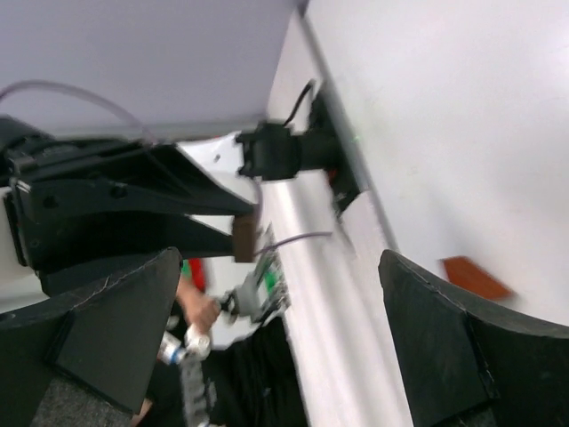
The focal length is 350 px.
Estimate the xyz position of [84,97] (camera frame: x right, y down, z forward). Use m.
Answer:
(-0.424, -0.235, 0.710)

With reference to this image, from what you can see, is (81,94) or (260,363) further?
(260,363)

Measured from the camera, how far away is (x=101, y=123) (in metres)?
0.781

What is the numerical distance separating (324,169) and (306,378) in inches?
23.00

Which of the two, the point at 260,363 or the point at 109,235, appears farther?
the point at 260,363

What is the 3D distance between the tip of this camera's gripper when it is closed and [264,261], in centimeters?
90.2

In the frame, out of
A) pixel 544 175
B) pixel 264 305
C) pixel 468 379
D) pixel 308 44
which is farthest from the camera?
pixel 264 305

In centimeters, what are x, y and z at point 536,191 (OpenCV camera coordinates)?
(18.4, -1.5, 26.0)

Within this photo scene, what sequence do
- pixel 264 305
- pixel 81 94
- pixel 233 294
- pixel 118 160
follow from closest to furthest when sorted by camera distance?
pixel 118 160
pixel 81 94
pixel 264 305
pixel 233 294

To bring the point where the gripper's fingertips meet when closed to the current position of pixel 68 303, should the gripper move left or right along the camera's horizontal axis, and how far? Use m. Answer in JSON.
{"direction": "left", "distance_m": 0.049}

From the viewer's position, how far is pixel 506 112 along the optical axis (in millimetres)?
275

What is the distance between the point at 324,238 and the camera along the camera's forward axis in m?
0.669

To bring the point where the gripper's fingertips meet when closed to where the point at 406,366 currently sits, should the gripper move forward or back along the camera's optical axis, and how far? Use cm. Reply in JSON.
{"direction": "back", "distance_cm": 3.7}

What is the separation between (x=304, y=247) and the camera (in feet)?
2.534

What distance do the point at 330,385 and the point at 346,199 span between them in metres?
0.425

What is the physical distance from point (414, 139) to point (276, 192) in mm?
562

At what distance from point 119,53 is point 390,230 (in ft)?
1.908

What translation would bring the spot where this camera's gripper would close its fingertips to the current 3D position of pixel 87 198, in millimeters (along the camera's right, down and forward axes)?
(-106, -26, 40)

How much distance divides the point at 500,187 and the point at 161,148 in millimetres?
269

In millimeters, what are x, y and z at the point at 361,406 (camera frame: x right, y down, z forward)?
(120, 335, 598)

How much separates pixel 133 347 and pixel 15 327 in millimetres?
47

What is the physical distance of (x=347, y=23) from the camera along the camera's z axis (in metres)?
0.489

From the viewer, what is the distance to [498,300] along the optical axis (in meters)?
0.289

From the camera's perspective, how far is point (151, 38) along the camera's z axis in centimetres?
63.3

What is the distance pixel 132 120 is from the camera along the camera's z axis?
794mm

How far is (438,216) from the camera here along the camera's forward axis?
36.2 cm

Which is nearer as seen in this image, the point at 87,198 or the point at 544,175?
the point at 87,198
